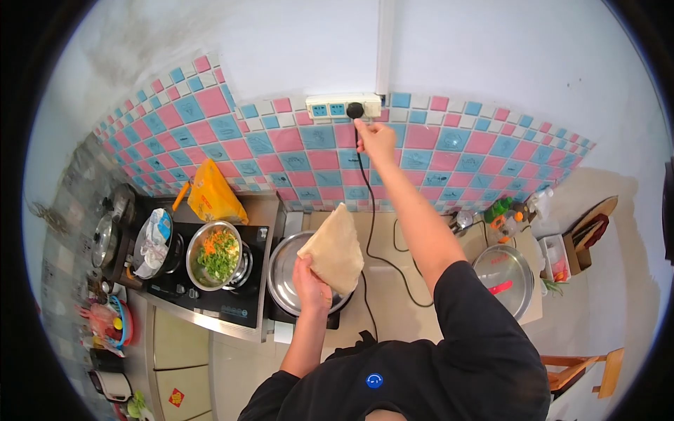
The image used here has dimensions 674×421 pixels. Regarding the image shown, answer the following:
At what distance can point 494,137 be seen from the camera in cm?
54.6

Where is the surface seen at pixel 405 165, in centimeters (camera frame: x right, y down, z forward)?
(17.9, -15.7, 70.7)

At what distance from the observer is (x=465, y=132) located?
543 mm

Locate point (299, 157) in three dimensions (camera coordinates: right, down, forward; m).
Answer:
(-0.173, -0.177, 0.673)

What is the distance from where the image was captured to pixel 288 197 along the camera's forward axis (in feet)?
3.02

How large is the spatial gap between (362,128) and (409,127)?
186mm

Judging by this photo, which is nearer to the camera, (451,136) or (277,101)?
(277,101)

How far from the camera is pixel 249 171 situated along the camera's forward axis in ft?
2.42

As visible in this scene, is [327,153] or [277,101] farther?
[327,153]

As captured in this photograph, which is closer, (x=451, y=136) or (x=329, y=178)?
(x=451, y=136)

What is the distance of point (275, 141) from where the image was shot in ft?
1.97

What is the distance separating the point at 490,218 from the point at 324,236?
3.342 feet

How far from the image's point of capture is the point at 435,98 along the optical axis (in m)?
0.46

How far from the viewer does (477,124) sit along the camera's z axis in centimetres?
51.0

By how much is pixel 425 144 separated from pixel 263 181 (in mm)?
623

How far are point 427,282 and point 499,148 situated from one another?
0.56 metres

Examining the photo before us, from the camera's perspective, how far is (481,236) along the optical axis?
989 millimetres

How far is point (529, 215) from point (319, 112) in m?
1.34

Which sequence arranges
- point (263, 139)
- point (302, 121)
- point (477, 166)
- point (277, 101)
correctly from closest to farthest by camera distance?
point (277, 101) → point (302, 121) → point (263, 139) → point (477, 166)

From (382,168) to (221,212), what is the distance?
0.66 meters

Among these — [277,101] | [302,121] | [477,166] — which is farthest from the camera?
[477,166]

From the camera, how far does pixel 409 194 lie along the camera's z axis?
0.38 m

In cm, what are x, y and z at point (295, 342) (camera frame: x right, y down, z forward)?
(-10.9, 25.3, 35.0)
